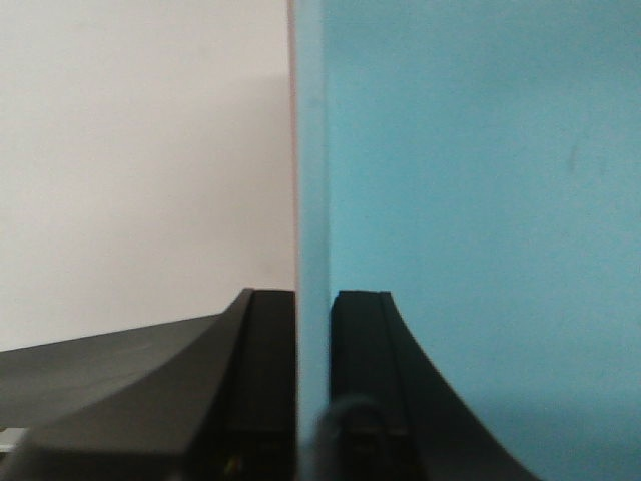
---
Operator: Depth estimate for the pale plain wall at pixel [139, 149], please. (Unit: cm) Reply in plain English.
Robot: 29.1 centimetres from the camera.
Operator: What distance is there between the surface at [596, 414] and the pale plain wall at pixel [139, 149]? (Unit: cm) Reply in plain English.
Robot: Straight line: 26.2 centimetres.
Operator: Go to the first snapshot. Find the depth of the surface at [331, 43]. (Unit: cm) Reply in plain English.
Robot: Roughly 19.9 centimetres from the viewpoint.
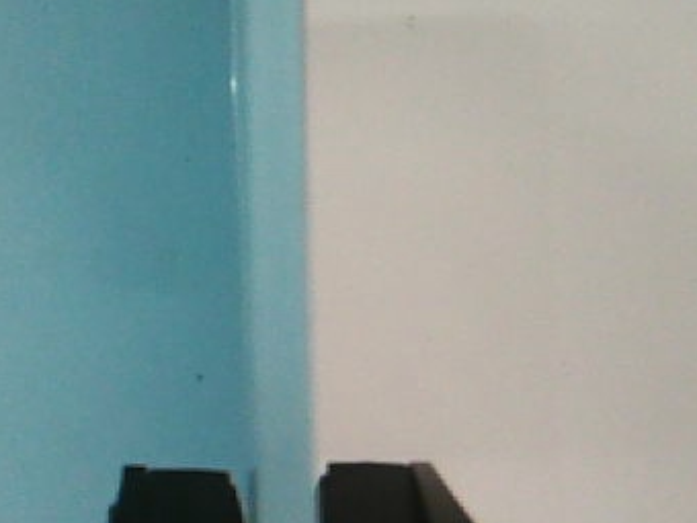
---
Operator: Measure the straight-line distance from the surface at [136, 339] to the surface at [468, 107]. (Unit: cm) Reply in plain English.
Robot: 13.8 centimetres
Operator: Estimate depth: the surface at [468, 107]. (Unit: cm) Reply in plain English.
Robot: The surface at [468, 107] sits about 28.7 centimetres away.
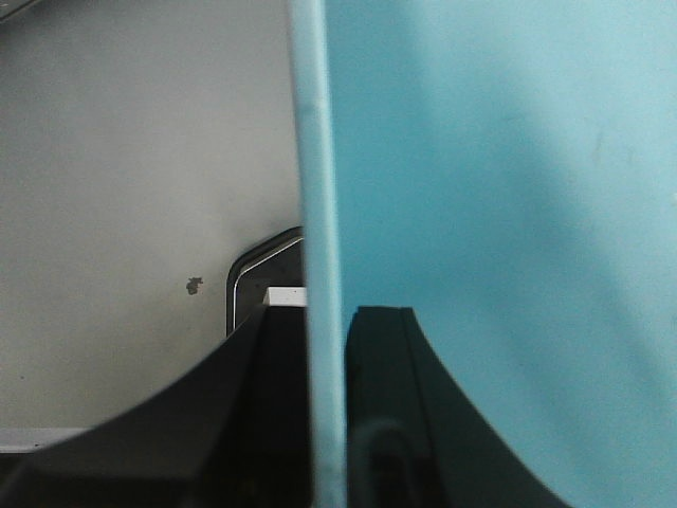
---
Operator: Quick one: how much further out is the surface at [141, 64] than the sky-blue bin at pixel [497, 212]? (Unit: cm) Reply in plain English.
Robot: It's 77.2 centimetres farther away.
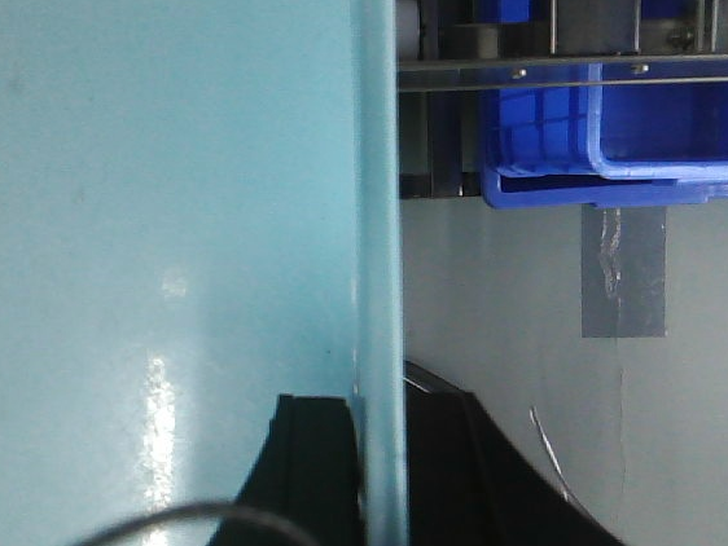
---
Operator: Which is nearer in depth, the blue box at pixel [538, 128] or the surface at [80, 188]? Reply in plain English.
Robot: That's the surface at [80, 188].
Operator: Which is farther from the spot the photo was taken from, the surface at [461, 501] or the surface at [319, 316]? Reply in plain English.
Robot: The surface at [319, 316] is the farther one.
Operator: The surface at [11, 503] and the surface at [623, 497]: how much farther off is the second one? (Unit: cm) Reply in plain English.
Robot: The surface at [623, 497] sits 83.6 centimetres further back.
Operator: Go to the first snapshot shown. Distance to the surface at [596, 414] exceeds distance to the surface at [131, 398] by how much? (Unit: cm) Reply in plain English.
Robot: Depth difference is 12.3 centimetres.
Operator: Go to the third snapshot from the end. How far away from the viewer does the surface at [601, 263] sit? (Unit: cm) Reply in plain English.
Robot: It's roughly 29.0 centimetres from the lens.
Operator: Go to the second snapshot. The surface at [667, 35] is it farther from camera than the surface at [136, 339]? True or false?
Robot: true
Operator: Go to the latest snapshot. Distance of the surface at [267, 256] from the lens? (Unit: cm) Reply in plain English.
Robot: 16.8 centimetres from the camera.
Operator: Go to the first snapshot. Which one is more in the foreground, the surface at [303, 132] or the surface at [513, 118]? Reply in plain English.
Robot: The surface at [303, 132] is closest.
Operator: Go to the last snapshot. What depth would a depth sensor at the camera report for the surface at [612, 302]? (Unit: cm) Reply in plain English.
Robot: It's 102.6 centimetres away.
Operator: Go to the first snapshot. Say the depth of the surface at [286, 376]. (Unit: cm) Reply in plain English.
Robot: Around 8.5 centimetres.
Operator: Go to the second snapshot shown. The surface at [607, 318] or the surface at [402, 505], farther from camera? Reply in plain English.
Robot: I'd go with the surface at [607, 318].
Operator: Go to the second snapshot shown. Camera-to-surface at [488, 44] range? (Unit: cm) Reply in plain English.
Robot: 28.7 centimetres or so.
